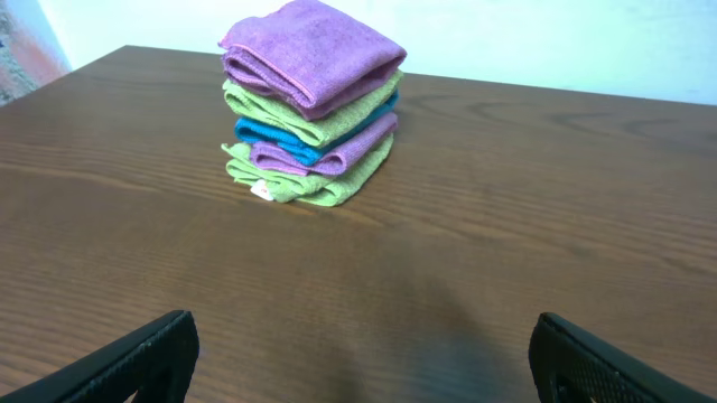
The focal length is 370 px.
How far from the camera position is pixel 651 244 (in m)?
0.32

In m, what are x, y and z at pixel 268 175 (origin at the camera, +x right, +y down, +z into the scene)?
(-0.086, -0.025, 0.338)

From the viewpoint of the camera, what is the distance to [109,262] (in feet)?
0.94

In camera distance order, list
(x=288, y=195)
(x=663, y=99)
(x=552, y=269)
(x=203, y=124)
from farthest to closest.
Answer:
(x=663, y=99) → (x=203, y=124) → (x=288, y=195) → (x=552, y=269)

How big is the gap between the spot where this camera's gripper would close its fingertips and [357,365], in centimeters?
15.4

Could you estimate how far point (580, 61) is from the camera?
553 mm

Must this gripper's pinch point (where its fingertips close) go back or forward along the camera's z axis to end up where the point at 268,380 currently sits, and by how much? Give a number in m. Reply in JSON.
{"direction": "forward", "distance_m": 0.128}

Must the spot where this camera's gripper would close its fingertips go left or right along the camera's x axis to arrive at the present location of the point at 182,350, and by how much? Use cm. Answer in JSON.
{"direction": "left", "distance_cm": 4.3}

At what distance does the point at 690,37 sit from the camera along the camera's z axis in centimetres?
50.7

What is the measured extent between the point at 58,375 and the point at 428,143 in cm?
40.6

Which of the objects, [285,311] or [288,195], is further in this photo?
[288,195]

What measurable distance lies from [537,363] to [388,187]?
28.2 centimetres

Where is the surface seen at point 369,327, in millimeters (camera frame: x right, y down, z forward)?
(6, 87, 252)

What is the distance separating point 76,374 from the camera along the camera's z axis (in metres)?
0.06

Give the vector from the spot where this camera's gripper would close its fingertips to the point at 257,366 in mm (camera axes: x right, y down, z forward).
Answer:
(-65, 70, 134)

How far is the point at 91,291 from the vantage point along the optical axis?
267 mm

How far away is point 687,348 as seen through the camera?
0.808 ft

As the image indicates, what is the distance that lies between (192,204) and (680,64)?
2.257ft

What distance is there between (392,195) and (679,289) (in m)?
0.24

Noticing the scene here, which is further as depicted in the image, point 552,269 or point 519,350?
point 552,269

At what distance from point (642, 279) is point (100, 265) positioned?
0.43m

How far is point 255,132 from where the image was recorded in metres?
0.34

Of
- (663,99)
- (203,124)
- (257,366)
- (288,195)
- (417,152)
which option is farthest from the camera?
(663,99)

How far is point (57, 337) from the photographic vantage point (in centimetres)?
24.0

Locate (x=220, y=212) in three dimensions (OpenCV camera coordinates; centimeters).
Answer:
(-13.0, 0.9, 33.4)

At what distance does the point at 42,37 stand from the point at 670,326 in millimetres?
982

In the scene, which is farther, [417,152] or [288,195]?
[417,152]
